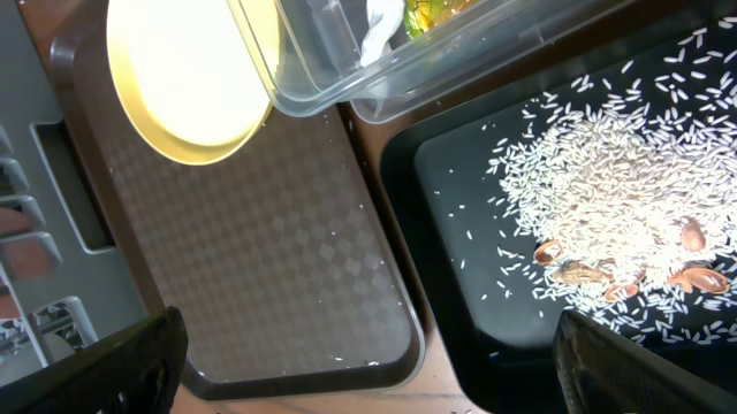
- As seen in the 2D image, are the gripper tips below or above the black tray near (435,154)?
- In the 2D image, the gripper tips are below the black tray near (435,154).
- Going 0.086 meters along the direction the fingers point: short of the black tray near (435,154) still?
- yes
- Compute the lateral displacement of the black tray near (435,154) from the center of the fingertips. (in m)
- About 0.045 meters to the right, I think.
